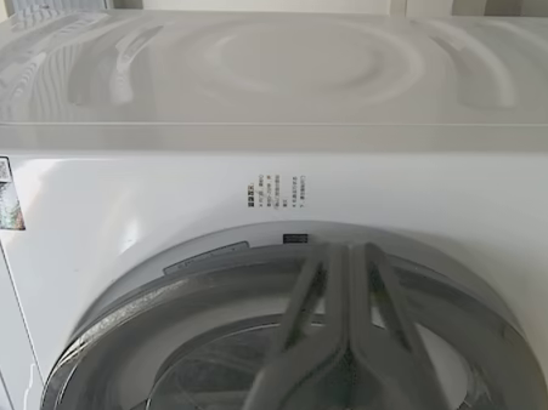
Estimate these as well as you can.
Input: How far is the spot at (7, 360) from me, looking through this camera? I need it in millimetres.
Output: Roughly 571 mm.
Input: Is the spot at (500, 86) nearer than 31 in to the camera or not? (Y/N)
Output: Y
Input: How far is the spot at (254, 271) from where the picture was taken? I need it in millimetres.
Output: Looks like 446 mm.
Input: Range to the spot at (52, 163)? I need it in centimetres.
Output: The spot at (52, 163) sits about 45.1 cm away.
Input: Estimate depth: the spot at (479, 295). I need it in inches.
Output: It's 17.8 in away.
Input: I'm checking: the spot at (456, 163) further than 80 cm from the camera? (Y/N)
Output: N
